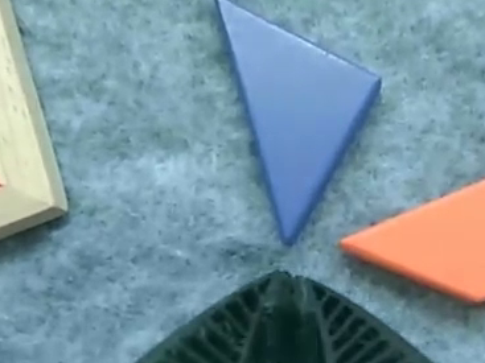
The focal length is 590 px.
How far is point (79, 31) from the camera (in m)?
0.163
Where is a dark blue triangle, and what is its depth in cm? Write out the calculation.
Position in the image: (298, 112)
Endpoints: (248, 122), (380, 86)
Apparent size = √((380 − 248)² + (122 − 86)²) = 137 px
Physical size ≈ 3.5 cm
Depth = focal length × physical size ÷ apparent size = 590 × 3.5 ÷ 137 = 15.1 cm
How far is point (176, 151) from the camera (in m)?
0.155
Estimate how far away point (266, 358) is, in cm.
11.8
